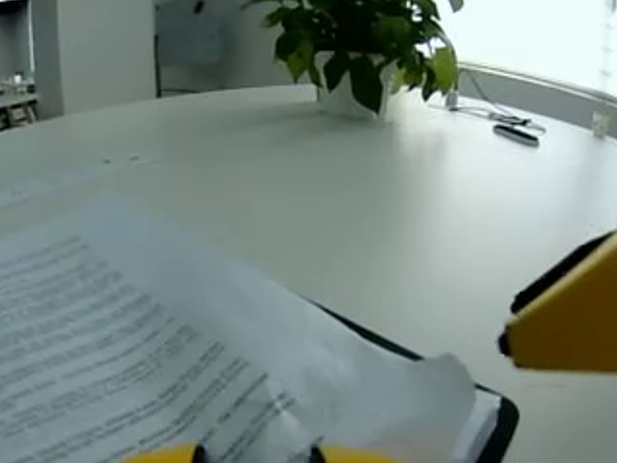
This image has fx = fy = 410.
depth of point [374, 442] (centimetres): 12
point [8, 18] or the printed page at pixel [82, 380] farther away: point [8, 18]
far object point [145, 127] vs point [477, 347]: point [145, 127]
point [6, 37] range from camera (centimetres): 482
